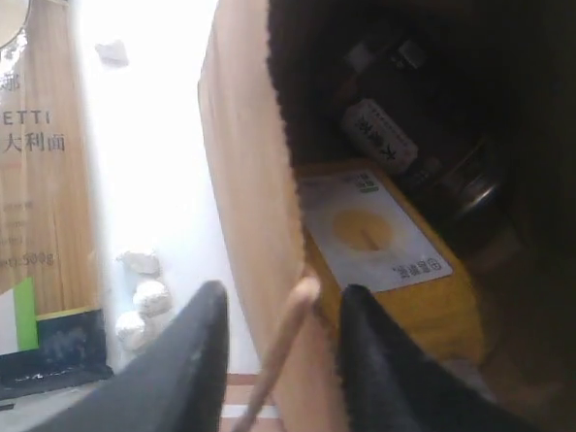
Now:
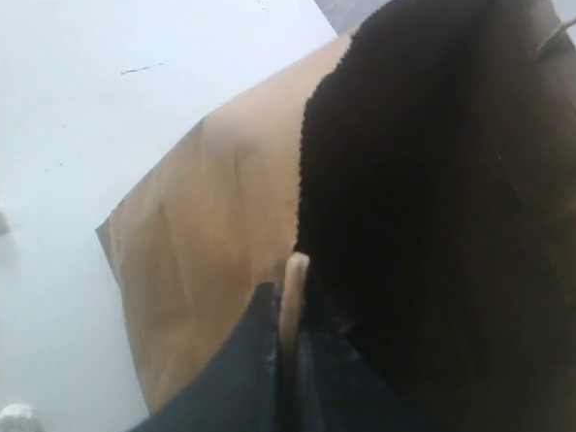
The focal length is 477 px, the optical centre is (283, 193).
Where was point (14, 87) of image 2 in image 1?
out of view
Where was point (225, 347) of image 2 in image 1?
on the gripper
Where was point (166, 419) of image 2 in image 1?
on the gripper
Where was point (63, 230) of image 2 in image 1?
[185, 68]
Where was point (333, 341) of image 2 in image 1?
on the gripper
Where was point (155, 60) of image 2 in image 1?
out of view
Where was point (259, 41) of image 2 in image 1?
out of view
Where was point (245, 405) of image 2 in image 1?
on the gripper
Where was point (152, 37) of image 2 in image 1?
out of view
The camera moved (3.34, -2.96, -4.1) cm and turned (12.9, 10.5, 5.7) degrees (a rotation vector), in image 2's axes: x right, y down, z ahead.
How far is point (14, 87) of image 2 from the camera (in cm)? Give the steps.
Same point in image 1: out of view, so can't triangulate
Depth by eye ≈ 39.1 cm
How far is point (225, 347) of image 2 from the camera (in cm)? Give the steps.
Same point in image 1: it moves with the camera, so can't triangulate
Depth by eye ≈ 8.7 cm
